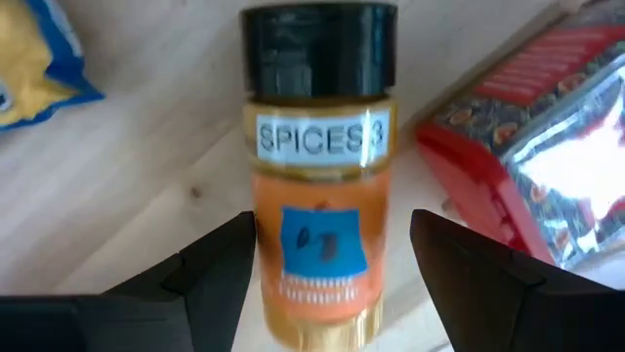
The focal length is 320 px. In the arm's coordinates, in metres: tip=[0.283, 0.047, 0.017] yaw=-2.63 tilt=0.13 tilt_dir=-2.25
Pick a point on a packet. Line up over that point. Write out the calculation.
Packet: at (44, 84)
Where the gripper would land: (341, 228)
Error right in the picture ≈ -0.084 m
Error up in the picture ≈ 0.048 m
Picture right, in the arm's axes = (cos(yaw), sin(yaw)) = (cos(-2.63), sin(-2.63)) = (-0.872, -0.490)
Picture up, in the arm's axes = (-sin(yaw), cos(yaw)) = (0.490, -0.872)
Move = error right · picture right + error up · picture up = -0.084 · (-0.872, -0.490) + 0.048 · (0.490, -0.872) = (0.097, -0.001) m
Target = tip + move = (0.283, 0.047) + (0.097, -0.001) = (0.380, 0.046) m
Length of the move = √(0.097² + (-0.001)²) = 0.097 m
Lined up to begin with (within 0.02 m)? 0.097 ≥ 0.02, so no
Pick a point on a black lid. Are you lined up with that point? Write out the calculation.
Black lid: at (319, 45)
Where the gripper would land: (341, 228)
Error right in the picture ≈ -0.010 m
Error up in the picture ≈ 0.057 m
Picture right, in the arm's axes = (cos(yaw), sin(yaw)) = (cos(-2.63), sin(-2.63)) = (-0.872, -0.490)
Picture up, in the arm's axes = (-sin(yaw), cos(yaw)) = (0.490, -0.872)
Move = error right · picture right + error up · picture up = -0.010 · (-0.872, -0.490) + 0.057 · (0.490, -0.872) = (0.037, -0.045) m
Target = tip + move = (0.283, 0.047) + (0.037, -0.045) = (0.320, 0.002) m
Length of the move = √(0.037² + (-0.045)²) = 0.058 m
Lined up (within 0.02 m)? 0.058 ≥ 0.02, so no
